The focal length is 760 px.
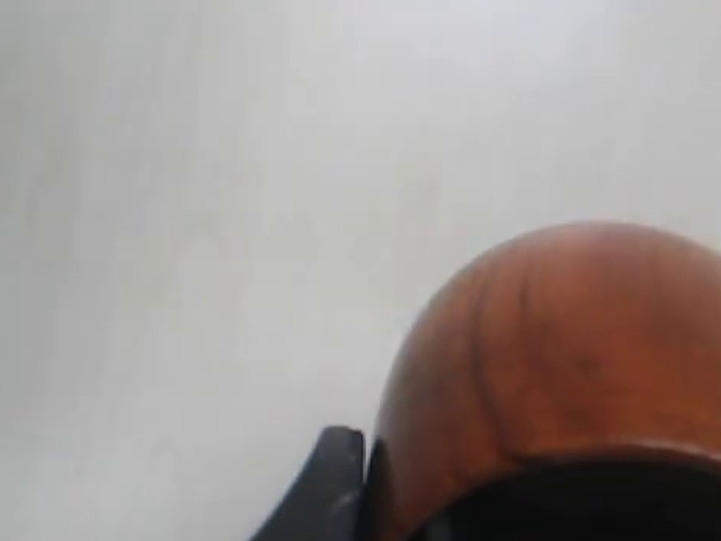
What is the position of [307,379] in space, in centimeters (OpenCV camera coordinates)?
(-1.6, 3.3, 23.2)

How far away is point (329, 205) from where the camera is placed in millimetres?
233

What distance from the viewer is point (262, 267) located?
0.233 meters

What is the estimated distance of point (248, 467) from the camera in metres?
0.232

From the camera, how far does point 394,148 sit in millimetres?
234

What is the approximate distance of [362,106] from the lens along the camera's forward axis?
9.17 inches

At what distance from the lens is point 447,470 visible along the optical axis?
0.087 metres

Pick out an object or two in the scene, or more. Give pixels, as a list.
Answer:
- brown wooden cup [610,358]

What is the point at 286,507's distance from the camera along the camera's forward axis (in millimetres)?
92

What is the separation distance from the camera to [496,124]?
0.762 feet
